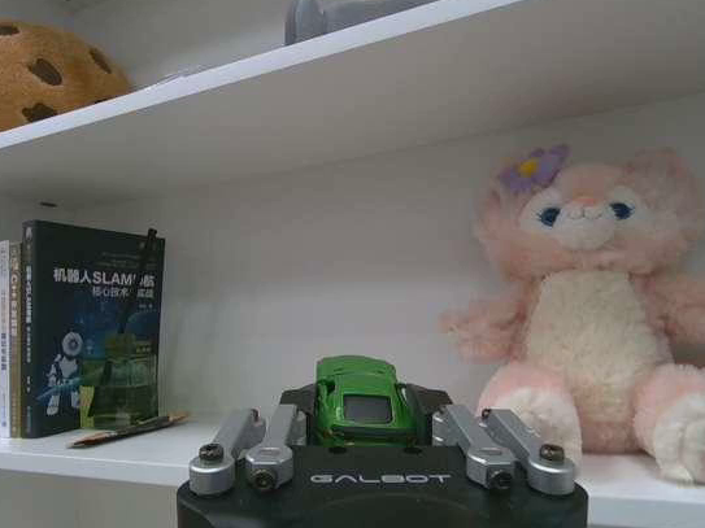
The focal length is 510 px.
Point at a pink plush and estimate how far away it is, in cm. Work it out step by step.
Location: (587, 241)
Edge pixels: (601, 165), (601, 452)
Span in the image = 452 − 165 = 287 px
Physical span ≈ 24.0 cm
Depth = focal length × physical span ÷ span in the image = 510 × 24.0 ÷ 287 = 42.6 cm
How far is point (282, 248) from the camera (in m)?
0.68
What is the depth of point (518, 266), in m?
0.46
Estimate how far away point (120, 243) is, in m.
0.69
